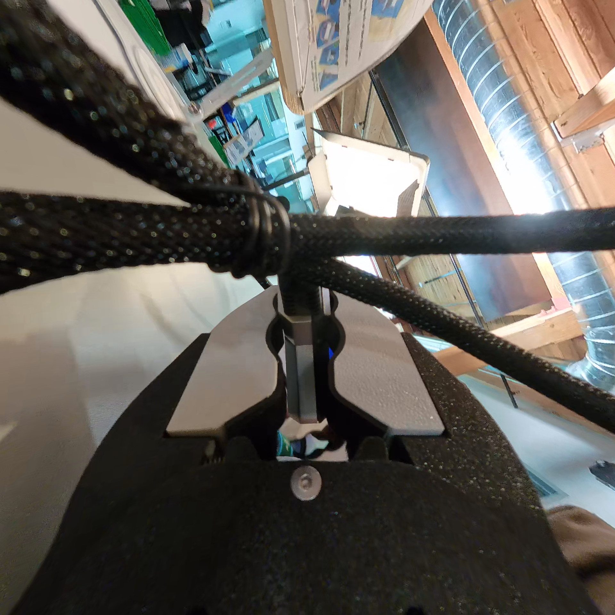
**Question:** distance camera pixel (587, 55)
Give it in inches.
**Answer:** Approximately 67.8 inches.

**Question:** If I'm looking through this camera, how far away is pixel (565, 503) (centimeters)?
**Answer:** Its depth is about 186.1 centimeters.

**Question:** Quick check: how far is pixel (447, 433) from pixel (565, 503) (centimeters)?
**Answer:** Just about 291.4 centimeters.

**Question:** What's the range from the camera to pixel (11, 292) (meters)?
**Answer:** I'd say 0.080 meters.

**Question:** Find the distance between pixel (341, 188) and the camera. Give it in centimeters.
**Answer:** Roughly 74.7 centimeters from the viewpoint.

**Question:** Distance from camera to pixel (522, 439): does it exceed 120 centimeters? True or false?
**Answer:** True.

